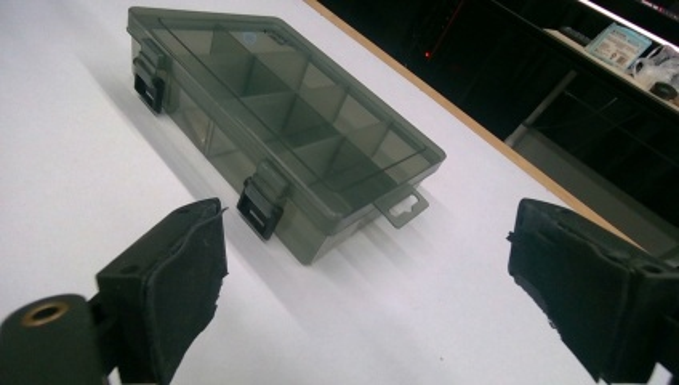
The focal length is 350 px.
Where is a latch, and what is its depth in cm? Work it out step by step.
Location: (149, 60)
Opposite edges: (148, 39), (148, 105)
Span in the image = 105 - 39 = 66 px
True span: about 4.1 cm
Distance = focal length * true span / span in the image = 350 * 4.1 / 66 = 21.7 cm
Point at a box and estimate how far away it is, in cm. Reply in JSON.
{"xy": [303, 124], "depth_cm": 24.4}
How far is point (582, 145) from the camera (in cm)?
157.6
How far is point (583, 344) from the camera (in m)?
0.072
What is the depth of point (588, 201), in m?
1.543
